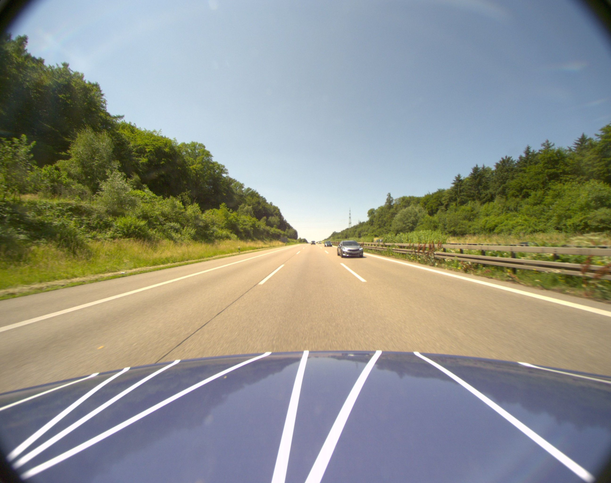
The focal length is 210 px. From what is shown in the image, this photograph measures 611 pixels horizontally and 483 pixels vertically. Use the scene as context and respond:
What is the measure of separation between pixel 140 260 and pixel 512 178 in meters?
87.3

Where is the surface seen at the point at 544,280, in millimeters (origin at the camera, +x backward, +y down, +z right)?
(-6764, 1148, 7500)

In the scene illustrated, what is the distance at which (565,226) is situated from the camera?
32507 mm

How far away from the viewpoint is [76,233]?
12.9 m

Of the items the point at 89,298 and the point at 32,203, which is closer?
the point at 89,298

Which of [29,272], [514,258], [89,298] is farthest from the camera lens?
[29,272]

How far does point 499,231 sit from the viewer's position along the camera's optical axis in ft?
132

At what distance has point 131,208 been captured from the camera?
69.8 ft

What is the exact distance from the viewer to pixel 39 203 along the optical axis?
14449 mm

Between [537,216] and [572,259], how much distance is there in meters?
46.0

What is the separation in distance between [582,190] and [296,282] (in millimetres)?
46850

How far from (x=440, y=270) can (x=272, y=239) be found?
71609 mm

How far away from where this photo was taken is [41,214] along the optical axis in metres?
12.6

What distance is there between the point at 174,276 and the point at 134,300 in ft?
15.8

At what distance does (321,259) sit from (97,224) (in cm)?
1756

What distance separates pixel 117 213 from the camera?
763 inches

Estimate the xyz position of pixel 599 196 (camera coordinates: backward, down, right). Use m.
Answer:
(-28.33, -6.24, 38.65)

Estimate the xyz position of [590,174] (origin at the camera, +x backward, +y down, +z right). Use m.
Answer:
(-40.58, -13.09, 53.66)

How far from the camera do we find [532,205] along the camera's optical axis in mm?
41575

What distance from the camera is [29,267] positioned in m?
9.91

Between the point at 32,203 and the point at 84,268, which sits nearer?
the point at 84,268

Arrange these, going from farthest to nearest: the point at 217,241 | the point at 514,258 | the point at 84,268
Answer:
the point at 217,241 → the point at 84,268 → the point at 514,258
